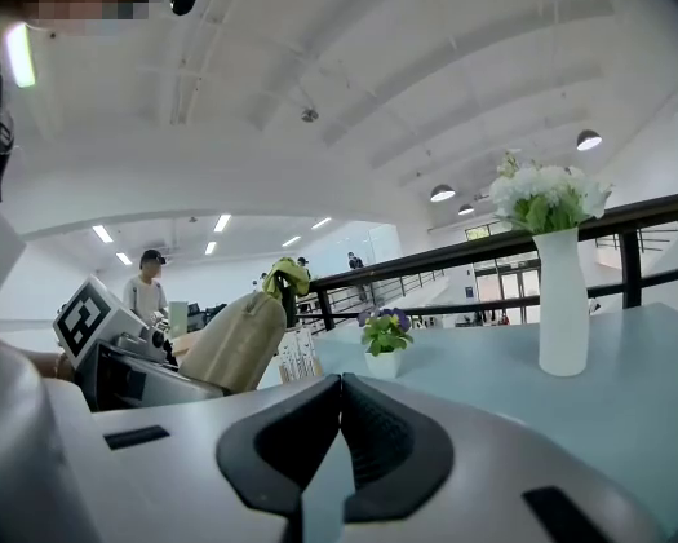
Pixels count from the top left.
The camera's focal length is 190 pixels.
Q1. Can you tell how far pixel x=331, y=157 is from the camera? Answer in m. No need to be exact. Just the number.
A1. 3.6

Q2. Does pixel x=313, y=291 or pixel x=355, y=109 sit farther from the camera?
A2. pixel x=355, y=109

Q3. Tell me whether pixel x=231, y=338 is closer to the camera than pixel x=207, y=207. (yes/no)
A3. yes

